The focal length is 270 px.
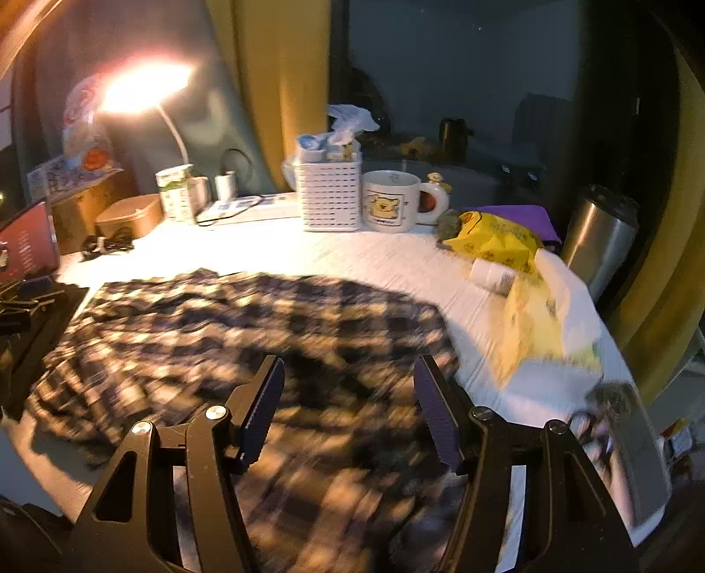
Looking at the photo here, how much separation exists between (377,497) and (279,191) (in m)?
0.53

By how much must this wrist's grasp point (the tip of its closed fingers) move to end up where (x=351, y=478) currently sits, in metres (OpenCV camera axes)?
(0.000, 0.076, 0.001)

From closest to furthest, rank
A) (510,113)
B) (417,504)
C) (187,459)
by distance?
1. (187,459)
2. (417,504)
3. (510,113)

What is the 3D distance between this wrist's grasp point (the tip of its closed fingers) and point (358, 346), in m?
0.10

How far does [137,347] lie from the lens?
0.765 feet

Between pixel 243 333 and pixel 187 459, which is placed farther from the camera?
pixel 243 333

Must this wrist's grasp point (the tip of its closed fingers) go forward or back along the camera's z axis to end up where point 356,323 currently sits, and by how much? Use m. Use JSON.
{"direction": "forward", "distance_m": 0.121}

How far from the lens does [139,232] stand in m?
0.42

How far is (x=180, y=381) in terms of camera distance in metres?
0.20

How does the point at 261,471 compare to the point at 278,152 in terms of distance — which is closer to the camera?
the point at 261,471

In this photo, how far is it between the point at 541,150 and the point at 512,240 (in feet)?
2.27

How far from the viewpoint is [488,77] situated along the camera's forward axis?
1.762 feet

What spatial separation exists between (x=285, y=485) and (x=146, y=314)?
0.28 m

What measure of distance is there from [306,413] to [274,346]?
2.47 inches

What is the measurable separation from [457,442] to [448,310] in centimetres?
23.7

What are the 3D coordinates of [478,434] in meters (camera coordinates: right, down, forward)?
(0.040, 0.045, 0.068)

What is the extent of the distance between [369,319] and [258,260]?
20.2cm

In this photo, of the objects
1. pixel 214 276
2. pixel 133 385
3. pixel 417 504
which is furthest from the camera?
pixel 214 276

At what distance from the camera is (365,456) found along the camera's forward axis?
14.6 centimetres

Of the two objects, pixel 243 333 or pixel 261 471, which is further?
pixel 243 333

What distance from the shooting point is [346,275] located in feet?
1.12

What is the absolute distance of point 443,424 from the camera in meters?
0.08

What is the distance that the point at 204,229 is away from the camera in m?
0.44

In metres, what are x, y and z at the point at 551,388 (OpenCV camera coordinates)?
(0.181, 0.090, 0.180)

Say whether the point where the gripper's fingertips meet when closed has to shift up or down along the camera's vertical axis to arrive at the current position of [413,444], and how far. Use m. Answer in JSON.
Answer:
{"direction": "down", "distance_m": 0.064}

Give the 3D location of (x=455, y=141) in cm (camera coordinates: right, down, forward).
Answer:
(32.5, -44.9, 70.0)

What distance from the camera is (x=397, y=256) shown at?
0.37 m
